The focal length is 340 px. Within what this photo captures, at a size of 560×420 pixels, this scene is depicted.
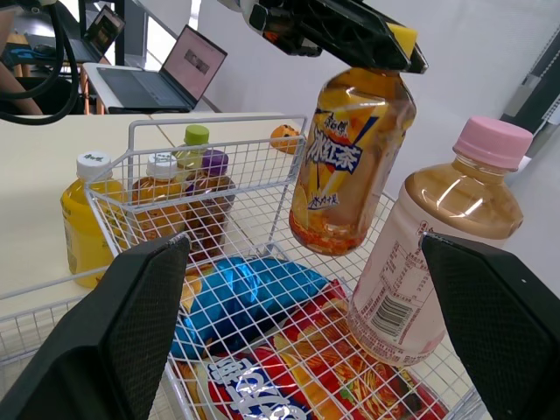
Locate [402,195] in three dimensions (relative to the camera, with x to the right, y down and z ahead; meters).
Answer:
(0.062, -0.008, 0.178)

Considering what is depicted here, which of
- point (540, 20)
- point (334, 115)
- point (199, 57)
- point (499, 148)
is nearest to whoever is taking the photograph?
point (499, 148)

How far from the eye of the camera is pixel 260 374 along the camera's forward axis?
10.24 inches

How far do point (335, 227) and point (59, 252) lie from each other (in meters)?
0.347

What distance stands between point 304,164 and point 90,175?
0.668 ft

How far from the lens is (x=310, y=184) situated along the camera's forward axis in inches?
8.85

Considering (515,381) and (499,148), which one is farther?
(499,148)

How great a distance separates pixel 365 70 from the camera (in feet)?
0.610

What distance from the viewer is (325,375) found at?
0.267 meters

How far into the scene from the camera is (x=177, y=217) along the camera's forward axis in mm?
336

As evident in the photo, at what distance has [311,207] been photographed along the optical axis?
230mm

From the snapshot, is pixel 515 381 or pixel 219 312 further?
pixel 219 312

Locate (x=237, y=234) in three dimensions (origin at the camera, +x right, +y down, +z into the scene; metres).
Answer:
(-0.064, 0.034, 0.497)

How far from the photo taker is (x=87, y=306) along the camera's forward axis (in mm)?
61

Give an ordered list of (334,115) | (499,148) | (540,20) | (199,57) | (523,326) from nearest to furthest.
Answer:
(523,326) → (499,148) → (334,115) → (540,20) → (199,57)

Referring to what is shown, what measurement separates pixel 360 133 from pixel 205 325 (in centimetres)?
19.3

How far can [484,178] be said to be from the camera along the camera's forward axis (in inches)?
6.47

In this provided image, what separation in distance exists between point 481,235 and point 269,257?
0.760 feet

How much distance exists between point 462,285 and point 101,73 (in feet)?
4.412

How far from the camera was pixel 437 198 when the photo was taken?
165 mm

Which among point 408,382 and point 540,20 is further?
point 540,20

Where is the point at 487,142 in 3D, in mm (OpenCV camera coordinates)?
(93, -31, 154)

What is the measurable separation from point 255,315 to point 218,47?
3.310 feet
